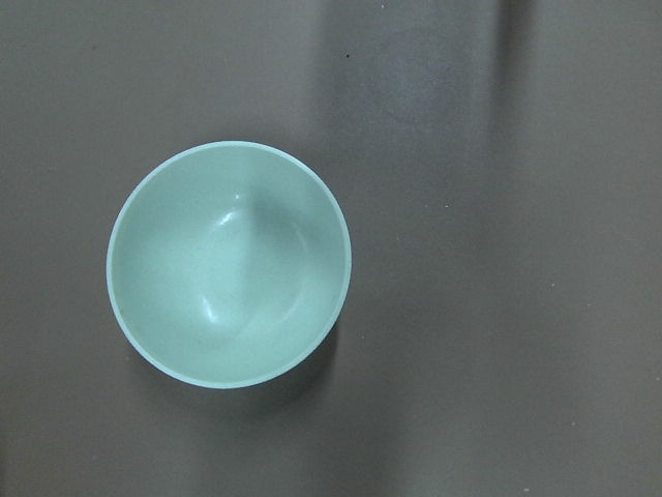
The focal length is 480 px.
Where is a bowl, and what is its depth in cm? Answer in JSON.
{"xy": [229, 263], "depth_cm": 31.0}
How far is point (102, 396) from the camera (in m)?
0.307
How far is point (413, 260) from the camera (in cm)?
30.7
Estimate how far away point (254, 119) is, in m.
0.328
